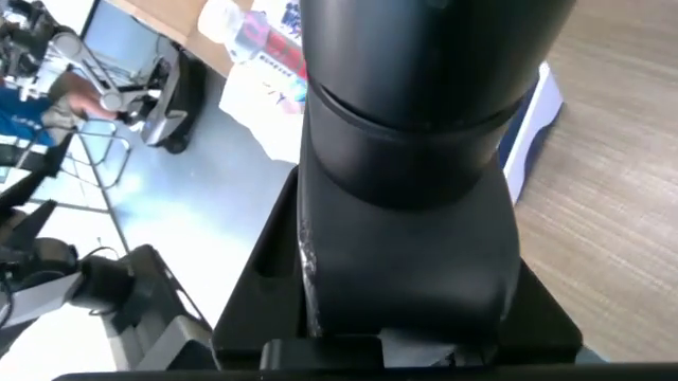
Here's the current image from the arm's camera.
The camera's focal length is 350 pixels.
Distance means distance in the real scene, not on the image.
dist the spot at column 90, row 146 to the spot at column 47, row 279 = 341.6 centimetres.
the spot at column 108, row 148 observed depth = 296.3 centimetres.
distance camera to the spot at column 420, row 218 = 6.8 centimetres.
the spot at column 377, row 113 distance from viewpoint = 5.3 centimetres.
the spot at column 47, row 279 distance from lens = 43.2 centimetres.
distance camera to the spot at column 106, row 197 = 276.6 centimetres.
distance camera to the spot at column 90, row 146 = 319.9 centimetres.
distance camera to the spot at column 461, row 236 = 6.7 centimetres.
